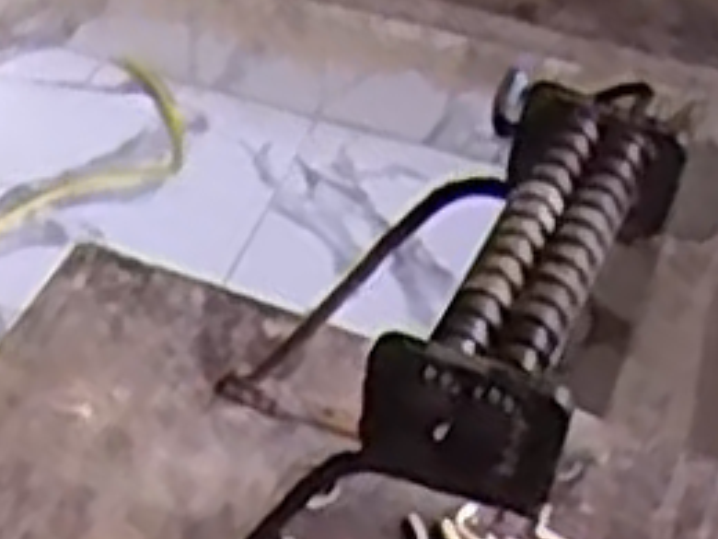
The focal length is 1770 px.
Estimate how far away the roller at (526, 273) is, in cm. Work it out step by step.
Opposite edges: (626, 85), (449, 496)
Real size ≈ 16.6 cm
Apparent size = √((626 - 449)² + (496 - 85)²) = 447 px
Depth = focal length × real size / apparent size = 1770 × 16.6 / 447 = 65.7 cm
